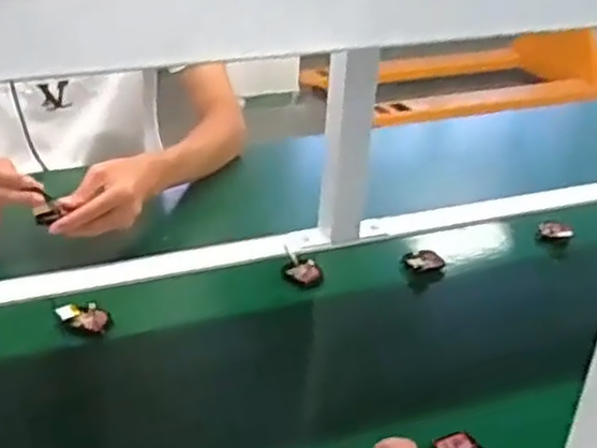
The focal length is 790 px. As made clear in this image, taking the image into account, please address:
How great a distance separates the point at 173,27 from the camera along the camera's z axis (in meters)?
0.351

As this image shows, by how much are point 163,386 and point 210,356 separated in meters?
0.061

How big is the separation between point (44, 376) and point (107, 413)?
0.262ft

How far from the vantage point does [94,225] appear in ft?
2.728

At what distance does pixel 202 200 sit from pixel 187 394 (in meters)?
0.323

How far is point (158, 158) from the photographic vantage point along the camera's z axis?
0.919 m

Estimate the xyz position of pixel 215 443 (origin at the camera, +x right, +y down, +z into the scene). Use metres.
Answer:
(-0.093, 0.243, 0.854)

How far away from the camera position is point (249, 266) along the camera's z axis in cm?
85.3

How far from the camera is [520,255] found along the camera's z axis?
1.019 m

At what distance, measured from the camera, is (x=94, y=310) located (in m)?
0.773

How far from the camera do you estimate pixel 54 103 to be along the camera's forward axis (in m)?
1.069

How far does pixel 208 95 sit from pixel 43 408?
475mm

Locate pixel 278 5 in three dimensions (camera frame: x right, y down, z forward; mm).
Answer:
(-11, -104, 382)

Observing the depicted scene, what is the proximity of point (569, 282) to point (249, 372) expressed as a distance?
0.412m

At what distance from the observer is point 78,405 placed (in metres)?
0.807

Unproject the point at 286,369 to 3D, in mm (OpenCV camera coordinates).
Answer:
(-15, 166, 887)

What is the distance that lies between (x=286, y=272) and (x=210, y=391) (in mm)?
156

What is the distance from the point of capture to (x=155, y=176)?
91.4cm
